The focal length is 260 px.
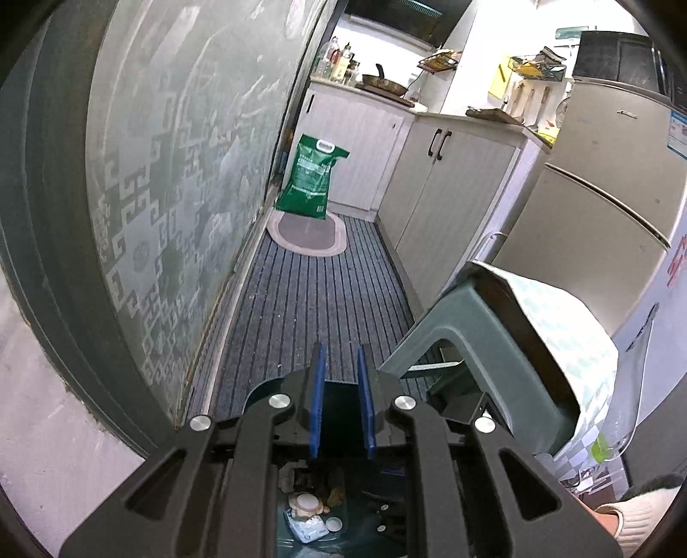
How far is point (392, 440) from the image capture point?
6.9 cm

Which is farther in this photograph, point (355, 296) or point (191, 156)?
point (355, 296)

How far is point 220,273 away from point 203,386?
0.236 metres

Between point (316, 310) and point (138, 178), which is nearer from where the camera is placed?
point (138, 178)

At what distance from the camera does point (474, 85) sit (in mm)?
1031

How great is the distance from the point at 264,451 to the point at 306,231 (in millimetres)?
1193

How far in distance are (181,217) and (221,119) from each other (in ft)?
0.464

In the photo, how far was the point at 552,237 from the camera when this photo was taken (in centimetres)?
45.7

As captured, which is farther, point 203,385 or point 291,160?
point 291,160

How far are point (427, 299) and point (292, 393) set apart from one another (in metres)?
0.837

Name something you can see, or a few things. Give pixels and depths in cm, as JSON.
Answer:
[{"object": "striped floor mat", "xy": [318, 301], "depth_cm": 85.8}, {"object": "green sack", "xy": [311, 178], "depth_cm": 125.9}, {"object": "white cabinets", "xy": [447, 189], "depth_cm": 83.4}, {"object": "oval rug", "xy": [307, 234], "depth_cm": 119.2}]

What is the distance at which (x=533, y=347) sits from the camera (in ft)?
0.663

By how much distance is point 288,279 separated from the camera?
89.5 centimetres

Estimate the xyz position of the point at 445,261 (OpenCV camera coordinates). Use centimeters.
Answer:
(33.4, -7.5, 80.0)

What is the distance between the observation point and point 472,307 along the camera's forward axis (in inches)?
11.40

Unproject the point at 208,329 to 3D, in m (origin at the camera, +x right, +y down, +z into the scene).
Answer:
(-0.262, 0.090, 0.472)

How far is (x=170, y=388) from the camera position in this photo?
0.283 m

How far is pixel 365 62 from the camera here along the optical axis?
1.304 metres
